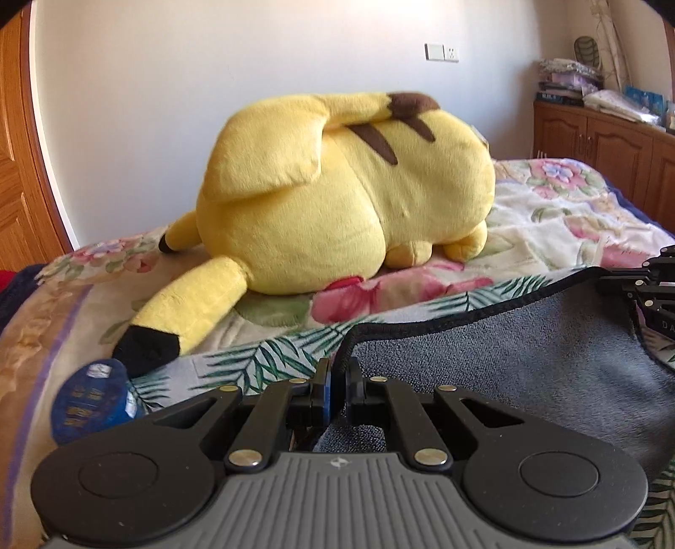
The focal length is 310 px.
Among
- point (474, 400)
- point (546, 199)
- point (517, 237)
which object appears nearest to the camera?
point (474, 400)

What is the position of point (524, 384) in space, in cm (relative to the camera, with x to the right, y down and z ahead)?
(11.3, 5.7, 16.4)

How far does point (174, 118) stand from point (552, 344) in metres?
1.37

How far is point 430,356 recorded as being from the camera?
0.18 metres

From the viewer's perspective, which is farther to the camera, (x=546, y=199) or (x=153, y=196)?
(x=153, y=196)

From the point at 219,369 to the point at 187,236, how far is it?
270mm

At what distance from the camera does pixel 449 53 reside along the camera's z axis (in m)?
1.04

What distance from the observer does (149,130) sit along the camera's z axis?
98.7 centimetres

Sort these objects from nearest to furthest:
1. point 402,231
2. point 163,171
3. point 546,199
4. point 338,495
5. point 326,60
point 338,495, point 402,231, point 546,199, point 326,60, point 163,171

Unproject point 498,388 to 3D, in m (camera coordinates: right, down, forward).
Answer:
(0.094, 0.057, 0.164)

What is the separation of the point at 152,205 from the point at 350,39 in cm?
109.4

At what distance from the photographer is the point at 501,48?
1.03m

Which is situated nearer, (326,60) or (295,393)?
(295,393)

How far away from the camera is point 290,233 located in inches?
11.54

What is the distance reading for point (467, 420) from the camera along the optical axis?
0.238 ft

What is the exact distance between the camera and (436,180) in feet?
1.08

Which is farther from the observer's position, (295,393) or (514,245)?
(514,245)

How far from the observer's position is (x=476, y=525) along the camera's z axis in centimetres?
3.8

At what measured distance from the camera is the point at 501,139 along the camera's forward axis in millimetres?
1312

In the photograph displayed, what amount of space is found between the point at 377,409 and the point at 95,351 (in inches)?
13.45

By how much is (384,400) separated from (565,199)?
677mm

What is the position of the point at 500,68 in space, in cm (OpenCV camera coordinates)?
(77.9, -108.5, 109.1)

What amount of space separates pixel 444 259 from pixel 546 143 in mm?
1463
